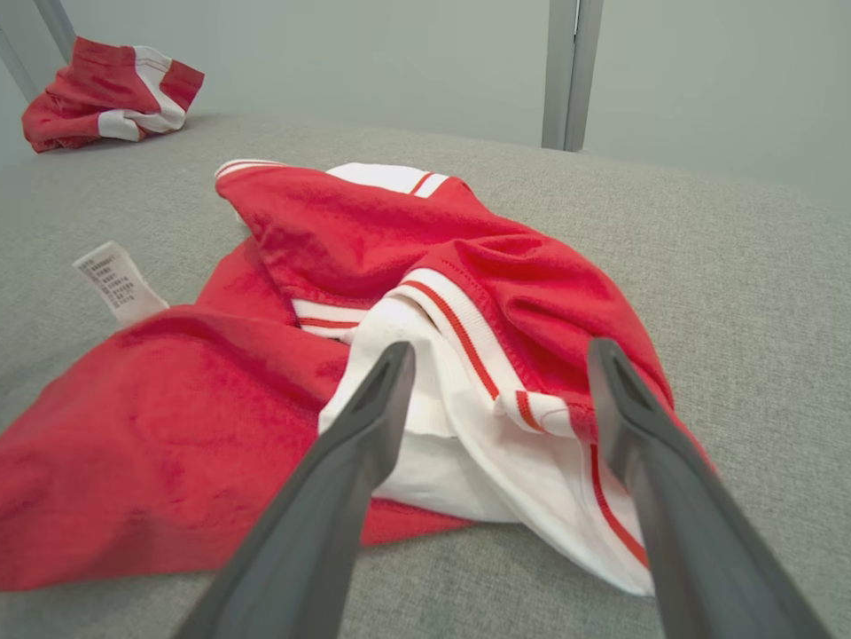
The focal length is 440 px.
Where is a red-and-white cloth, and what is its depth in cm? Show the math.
Location: (120, 94)
Edge pixels: (106, 45), (117, 137)
Span in pixels = √((117 - 106)² + (137 - 45)²) = 93 px
Physical span ≈ 7.9 cm
Distance = focal length · physical span / span in pixels = 440 · 7.9 / 93 = 37.4 cm
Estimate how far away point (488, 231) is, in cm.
18.5
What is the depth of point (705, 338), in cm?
20.6
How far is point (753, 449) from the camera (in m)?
0.166
